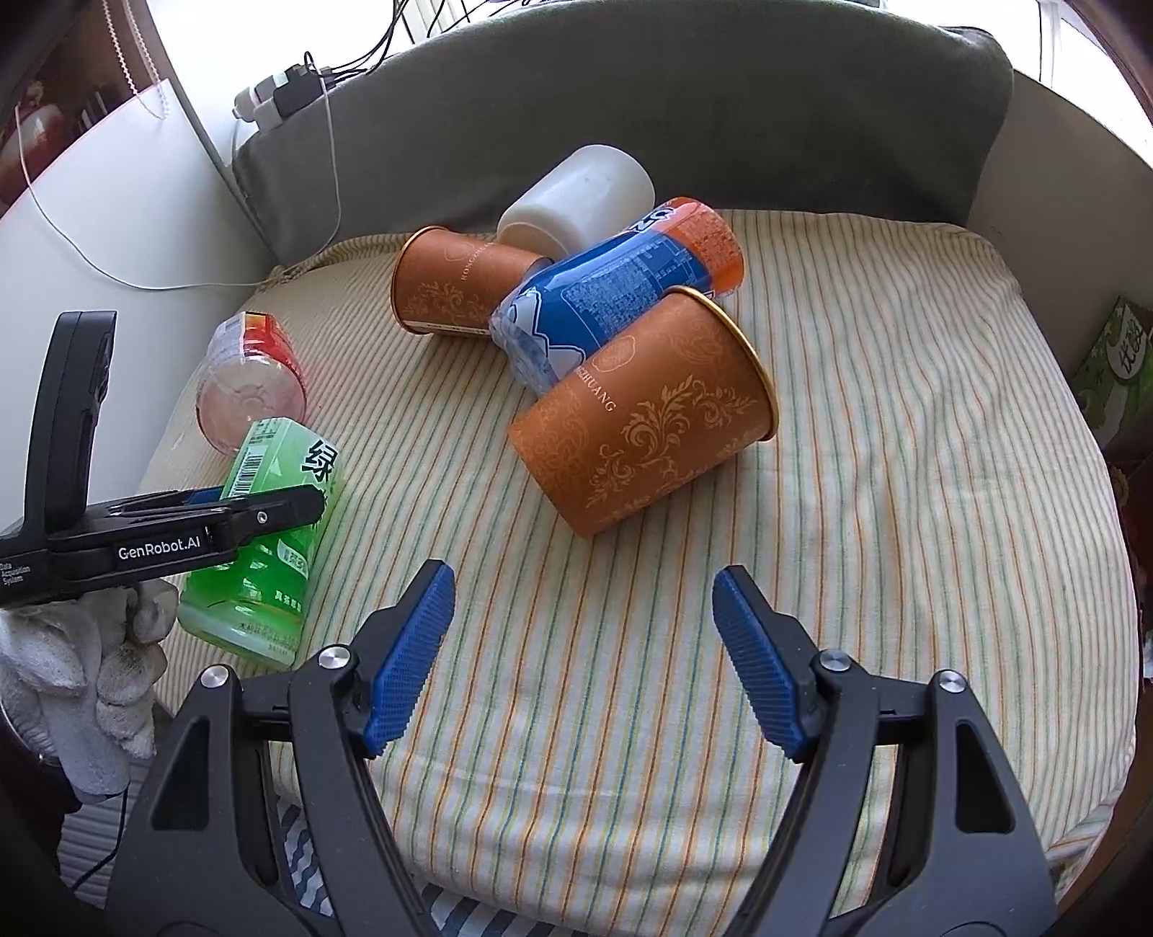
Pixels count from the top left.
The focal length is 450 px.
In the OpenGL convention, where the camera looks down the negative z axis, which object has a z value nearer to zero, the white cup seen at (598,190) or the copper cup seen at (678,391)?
The copper cup.
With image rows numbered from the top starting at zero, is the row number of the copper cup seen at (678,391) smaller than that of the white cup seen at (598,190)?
No.
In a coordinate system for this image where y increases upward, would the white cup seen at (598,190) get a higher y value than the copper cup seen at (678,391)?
Yes.
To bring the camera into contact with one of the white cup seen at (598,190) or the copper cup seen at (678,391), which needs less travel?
The copper cup.
